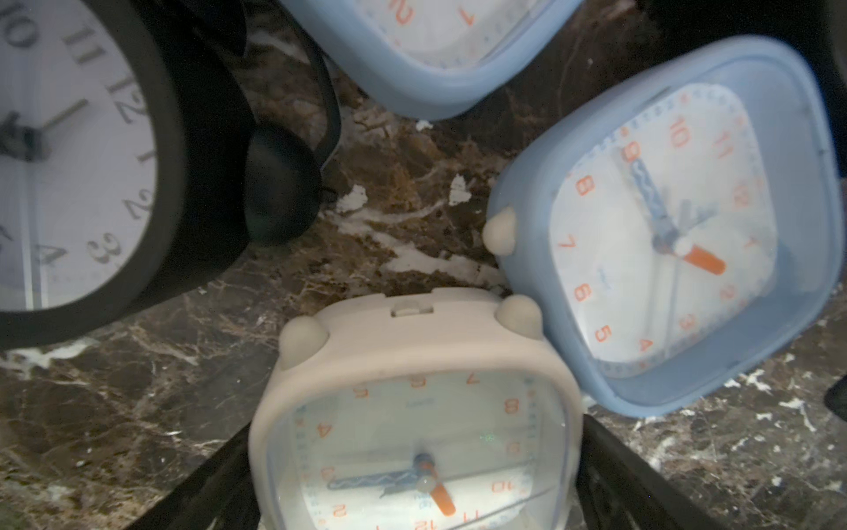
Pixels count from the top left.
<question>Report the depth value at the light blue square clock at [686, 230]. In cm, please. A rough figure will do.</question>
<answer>The light blue square clock at [686, 230] lies at roughly 9 cm from the camera.</answer>
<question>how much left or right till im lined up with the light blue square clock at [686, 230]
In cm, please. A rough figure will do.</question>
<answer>The off-center distance of the light blue square clock at [686, 230] from the gripper centerline is 8 cm to the right.</answer>
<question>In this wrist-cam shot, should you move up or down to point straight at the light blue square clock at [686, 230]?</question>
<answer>In image space, the end effector points at the light blue square clock at [686, 230] after moving up.</answer>
